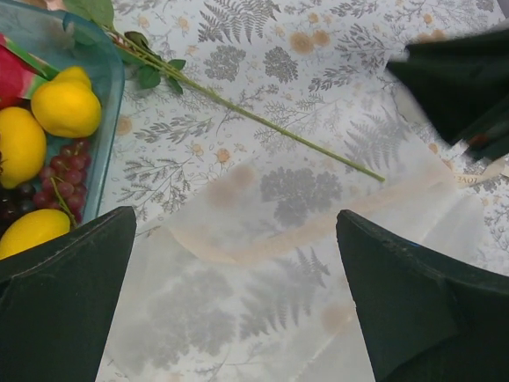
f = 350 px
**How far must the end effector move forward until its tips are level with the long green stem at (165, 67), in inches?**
Around 13.2 inches.

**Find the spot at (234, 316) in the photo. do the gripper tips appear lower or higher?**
Higher.

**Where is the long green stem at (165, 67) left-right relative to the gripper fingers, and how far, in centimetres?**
10.0 centimetres left.

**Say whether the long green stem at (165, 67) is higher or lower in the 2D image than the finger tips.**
Higher.

